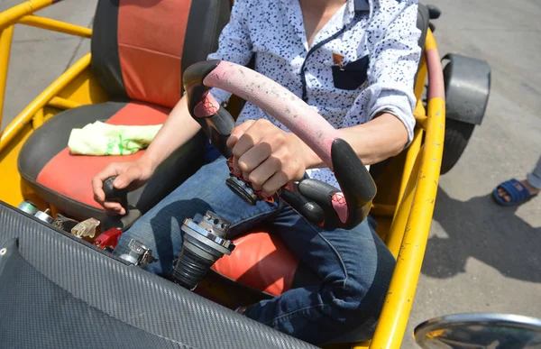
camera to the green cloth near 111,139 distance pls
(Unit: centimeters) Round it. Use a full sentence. Along the camera's viewing axis, the green cloth near 111,139 is 165 centimetres out.
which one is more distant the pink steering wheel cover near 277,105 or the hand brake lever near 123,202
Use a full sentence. Of the pink steering wheel cover near 277,105 and the hand brake lever near 123,202, the one sitting further away is the hand brake lever.
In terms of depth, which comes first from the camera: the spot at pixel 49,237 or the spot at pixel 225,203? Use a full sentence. Of the spot at pixel 49,237 and the spot at pixel 225,203, the one in front from the camera's view is the spot at pixel 49,237.
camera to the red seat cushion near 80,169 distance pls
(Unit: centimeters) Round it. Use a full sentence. From the lens, the red seat cushion near 80,169 is about 158 centimetres away.
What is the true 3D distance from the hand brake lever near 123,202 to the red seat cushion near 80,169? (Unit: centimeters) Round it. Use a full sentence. The hand brake lever near 123,202 and the red seat cushion near 80,169 are 20 centimetres apart.
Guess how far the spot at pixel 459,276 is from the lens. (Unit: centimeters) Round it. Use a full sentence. Measured from the camera, the spot at pixel 459,276 is 191 centimetres away.
